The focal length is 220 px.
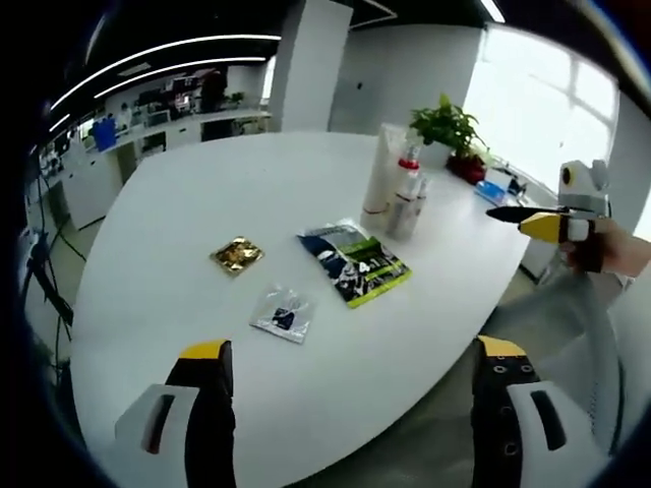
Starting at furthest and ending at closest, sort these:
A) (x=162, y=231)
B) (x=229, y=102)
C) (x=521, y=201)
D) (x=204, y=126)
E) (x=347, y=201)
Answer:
(x=229, y=102) > (x=204, y=126) > (x=521, y=201) > (x=347, y=201) > (x=162, y=231)

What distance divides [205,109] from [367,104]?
272.1 centimetres

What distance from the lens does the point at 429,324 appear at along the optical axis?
0.806ft

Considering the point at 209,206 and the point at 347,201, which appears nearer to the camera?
the point at 209,206

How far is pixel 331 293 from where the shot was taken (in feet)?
0.856

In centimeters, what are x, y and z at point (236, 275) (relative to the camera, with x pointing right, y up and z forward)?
(-14.3, -3.1, 25.2)

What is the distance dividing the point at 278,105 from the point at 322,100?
0.601 meters

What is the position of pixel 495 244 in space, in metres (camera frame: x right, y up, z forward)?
(0.379, 0.016, 0.452)

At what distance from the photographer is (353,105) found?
9.006 feet

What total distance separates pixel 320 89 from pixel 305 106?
0.311 metres

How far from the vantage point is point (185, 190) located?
0.392 m

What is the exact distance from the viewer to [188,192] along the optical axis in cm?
38.7

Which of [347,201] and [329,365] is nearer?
[329,365]

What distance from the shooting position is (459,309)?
271mm

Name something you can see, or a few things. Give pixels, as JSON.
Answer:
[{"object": "small clear plastic sachet", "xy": [282, 311]}]

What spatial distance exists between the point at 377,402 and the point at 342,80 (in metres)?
3.838

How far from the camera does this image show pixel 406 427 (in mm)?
146

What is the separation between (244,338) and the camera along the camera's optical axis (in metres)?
0.192
